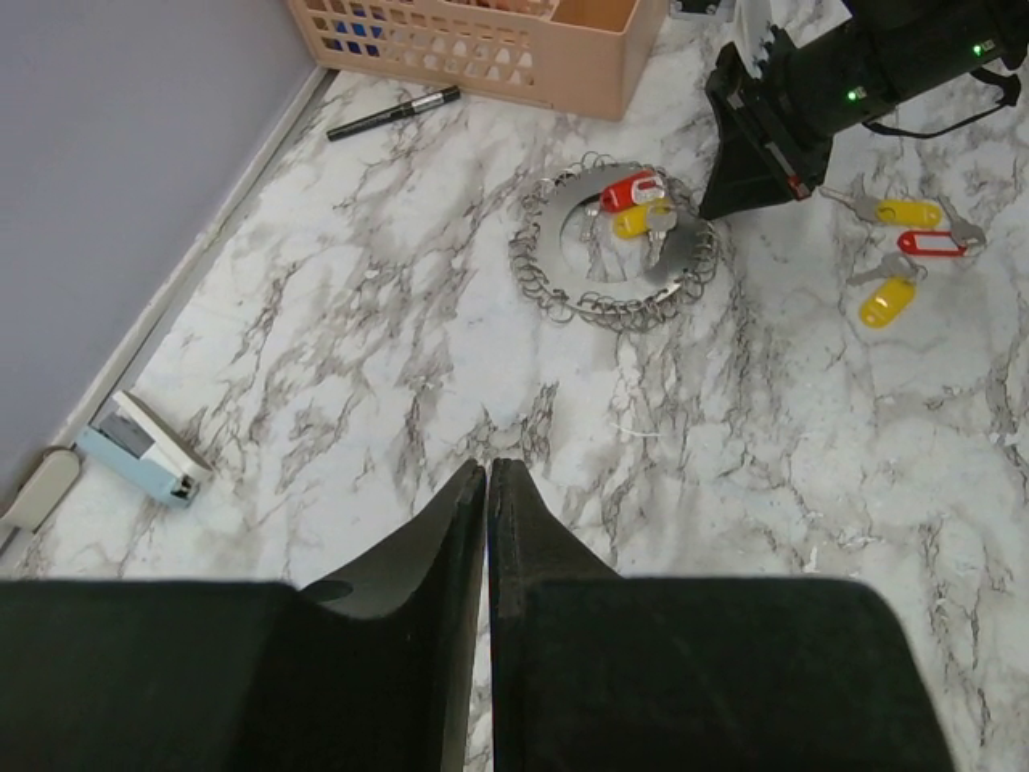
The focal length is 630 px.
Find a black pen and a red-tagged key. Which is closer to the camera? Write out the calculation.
Black pen: pixel (426, 103), depth ≈ 58.4 cm
Red-tagged key: pixel (917, 242), depth ≈ 47.9 cm
Compare the depths: 47.9 < 58.4
Answer: red-tagged key
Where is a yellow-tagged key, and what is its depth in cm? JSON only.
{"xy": [894, 296], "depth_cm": 46.2}
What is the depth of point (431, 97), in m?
0.583
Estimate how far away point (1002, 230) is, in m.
0.476
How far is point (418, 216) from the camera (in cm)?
54.4
